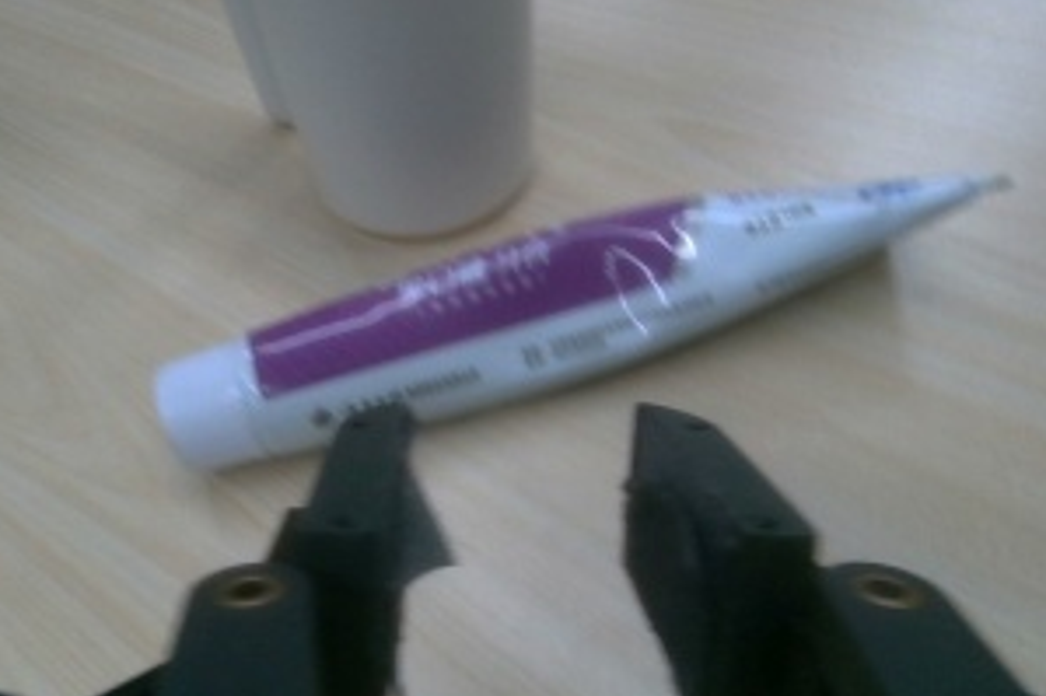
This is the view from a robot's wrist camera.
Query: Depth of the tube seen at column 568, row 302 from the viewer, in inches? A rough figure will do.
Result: 7 in.
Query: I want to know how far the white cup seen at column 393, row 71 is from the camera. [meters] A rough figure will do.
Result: The depth is 0.18 m.
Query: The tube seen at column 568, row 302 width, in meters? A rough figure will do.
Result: 0.03 m wide.
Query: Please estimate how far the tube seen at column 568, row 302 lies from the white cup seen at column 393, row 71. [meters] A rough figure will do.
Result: 0.07 m or so.
